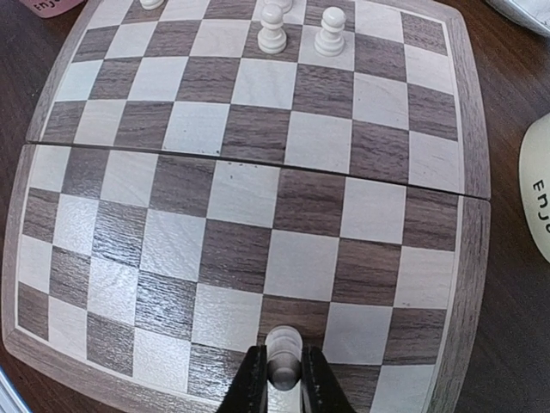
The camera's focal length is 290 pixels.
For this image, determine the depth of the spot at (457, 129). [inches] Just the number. 5.4
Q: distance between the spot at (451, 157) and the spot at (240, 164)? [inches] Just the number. 4.3
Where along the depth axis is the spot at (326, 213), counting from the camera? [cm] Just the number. 13.1
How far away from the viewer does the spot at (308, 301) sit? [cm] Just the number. 12.5
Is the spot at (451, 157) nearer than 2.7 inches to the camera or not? Nope.
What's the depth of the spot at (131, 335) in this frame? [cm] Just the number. 12.3
